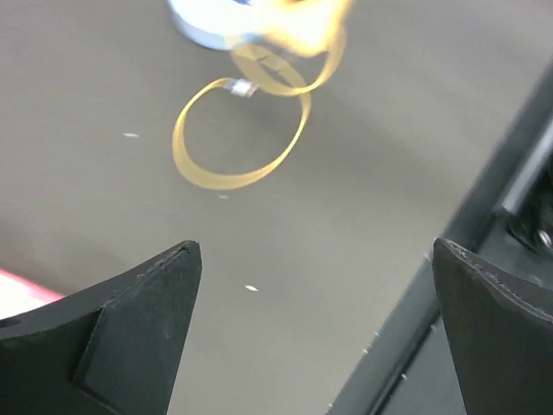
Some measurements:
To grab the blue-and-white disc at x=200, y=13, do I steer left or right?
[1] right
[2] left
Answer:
[2] left
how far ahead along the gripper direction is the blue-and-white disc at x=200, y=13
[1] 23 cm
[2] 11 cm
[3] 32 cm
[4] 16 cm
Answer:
[3] 32 cm
